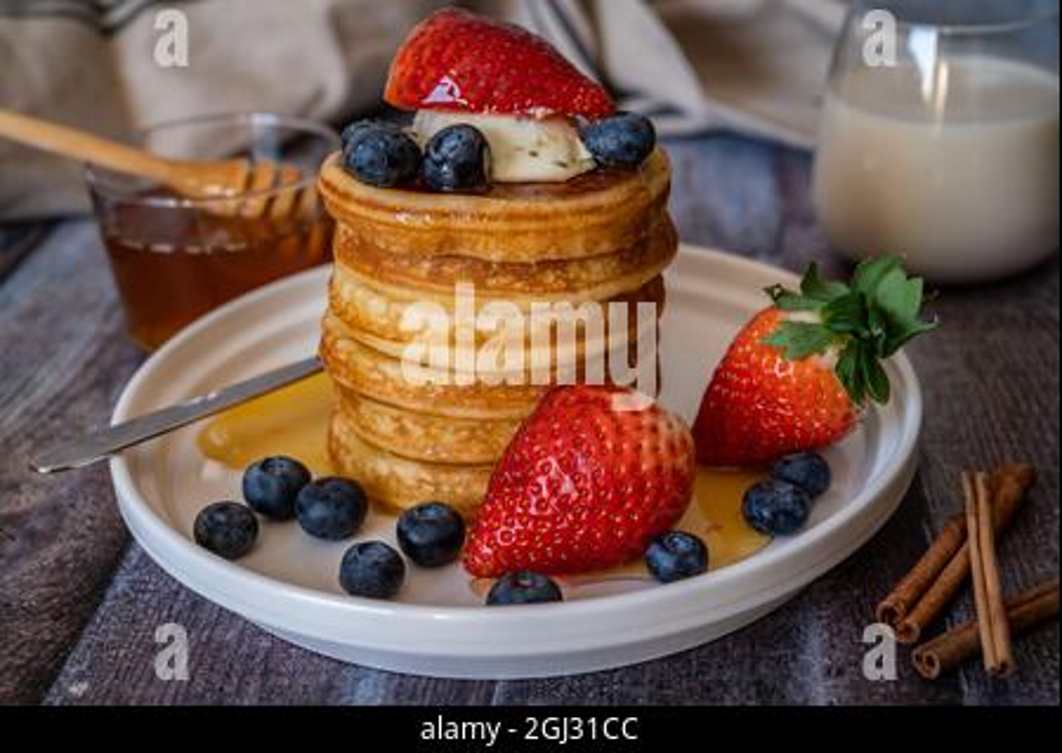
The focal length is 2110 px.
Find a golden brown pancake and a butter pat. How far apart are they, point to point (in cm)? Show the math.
Golden brown pancake: pixel (503, 215), depth ≈ 49.2 cm
Butter pat: pixel (518, 145), depth ≈ 50.2 cm
Difference in the image plane ≈ 1.8 cm
Depth difference = 50.2 - 49.2 = 1.0 cm
Straight-line distance = √(difference in the image plane² + depth difference²) = √(1.8² + 1.0²) = 2.1 cm
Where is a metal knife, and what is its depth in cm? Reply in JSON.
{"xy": [166, 418], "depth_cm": 54.0}
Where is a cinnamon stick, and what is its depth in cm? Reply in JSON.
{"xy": [987, 577], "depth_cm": 49.7}
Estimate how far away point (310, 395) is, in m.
0.583
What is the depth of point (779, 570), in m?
0.473
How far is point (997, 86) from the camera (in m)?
0.660
